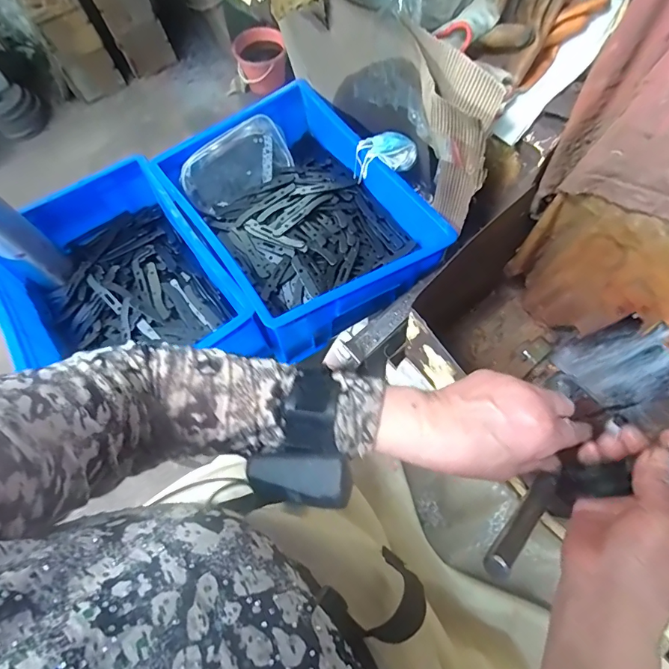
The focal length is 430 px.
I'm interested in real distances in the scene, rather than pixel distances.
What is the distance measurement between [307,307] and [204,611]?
41.4cm

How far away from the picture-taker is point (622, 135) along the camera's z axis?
1.330 ft

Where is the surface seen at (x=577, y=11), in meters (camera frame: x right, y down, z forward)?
(0.282, -0.374, 0.499)

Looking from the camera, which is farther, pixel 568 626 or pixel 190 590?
pixel 568 626

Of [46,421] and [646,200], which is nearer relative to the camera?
[46,421]

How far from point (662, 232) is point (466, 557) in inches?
16.21

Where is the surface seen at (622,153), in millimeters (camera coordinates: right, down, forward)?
(274, -173, 409)

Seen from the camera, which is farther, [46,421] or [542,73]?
[542,73]

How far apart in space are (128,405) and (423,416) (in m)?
0.190

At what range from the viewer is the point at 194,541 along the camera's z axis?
0.206m

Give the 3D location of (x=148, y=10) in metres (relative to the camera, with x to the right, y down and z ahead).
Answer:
(-0.789, -1.374, 1.827)

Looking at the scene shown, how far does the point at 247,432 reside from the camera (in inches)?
11.87

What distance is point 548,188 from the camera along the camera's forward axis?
1.811 ft

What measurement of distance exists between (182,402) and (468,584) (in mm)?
436

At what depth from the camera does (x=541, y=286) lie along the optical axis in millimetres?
606

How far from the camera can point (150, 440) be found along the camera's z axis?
290 millimetres

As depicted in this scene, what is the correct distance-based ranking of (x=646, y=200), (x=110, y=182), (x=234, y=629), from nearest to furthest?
(x=234, y=629), (x=646, y=200), (x=110, y=182)

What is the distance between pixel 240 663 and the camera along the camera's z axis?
17.4 centimetres

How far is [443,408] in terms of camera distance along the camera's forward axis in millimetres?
296

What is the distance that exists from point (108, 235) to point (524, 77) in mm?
689

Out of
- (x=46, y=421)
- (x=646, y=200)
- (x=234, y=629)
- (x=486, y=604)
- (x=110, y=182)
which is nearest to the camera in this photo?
(x=234, y=629)

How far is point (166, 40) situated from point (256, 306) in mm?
1955

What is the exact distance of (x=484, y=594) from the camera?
0.520 metres
